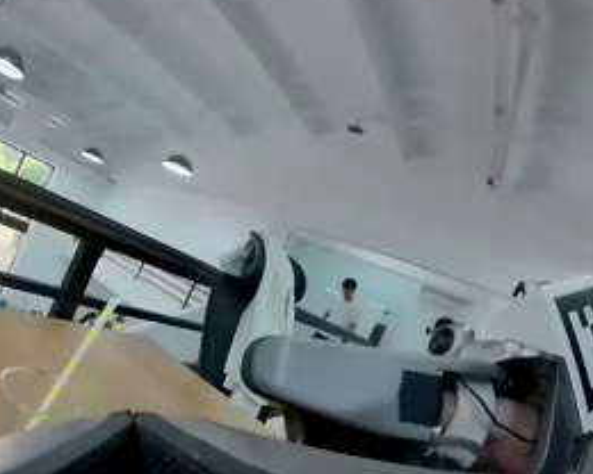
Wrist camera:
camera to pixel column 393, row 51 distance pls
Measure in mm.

It's roughly 3704mm from the lens.

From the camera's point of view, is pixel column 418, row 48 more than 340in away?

No.

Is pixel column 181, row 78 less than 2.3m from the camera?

No.

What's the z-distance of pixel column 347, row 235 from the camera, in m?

Close to 5.92m.

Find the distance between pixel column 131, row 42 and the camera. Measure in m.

About 4.10m.

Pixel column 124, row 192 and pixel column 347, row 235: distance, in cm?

Looks like 415cm.

